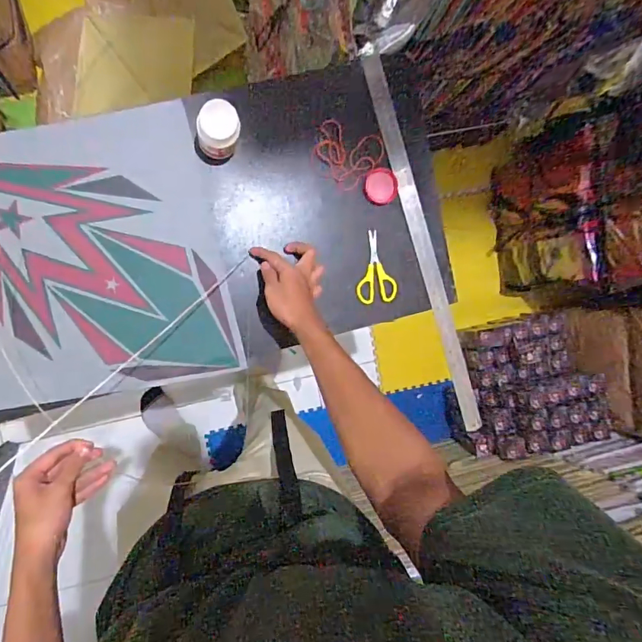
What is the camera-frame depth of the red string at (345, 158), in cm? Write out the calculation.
Edges: (313, 153), (386, 153)
True size across the view ≈ 11.4 cm
Size in pixels = 386 − 313 = 73 px
Focal length ≈ 440 px
Distance from the camera = focal length × true size / size in pixels = 440 × 11.4 / 73 = 68.7 cm
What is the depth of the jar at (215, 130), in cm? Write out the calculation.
Edges: (218, 98), (218, 161)
True size across the view ≈ 8.9 cm
Size in pixels = 161 − 98 = 63 px
Distance from the camera = focal length × true size / size in pixels = 440 × 8.9 / 63 = 62.2 cm
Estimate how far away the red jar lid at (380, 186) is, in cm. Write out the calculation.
Edges: (381, 166), (381, 205)
True size across the view ≈ 6.2 cm
Size in pixels = 205 − 166 = 39 px
Distance from the camera = focal length × true size / size in pixels = 440 × 6.2 / 39 = 69.9 cm
